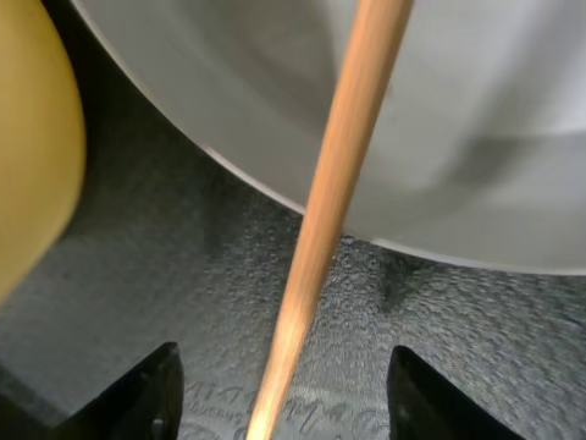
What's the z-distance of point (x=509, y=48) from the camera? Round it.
Close to 8 cm.
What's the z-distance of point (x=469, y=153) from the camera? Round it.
Close to 8 cm.
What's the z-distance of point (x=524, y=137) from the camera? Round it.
Close to 8 cm.
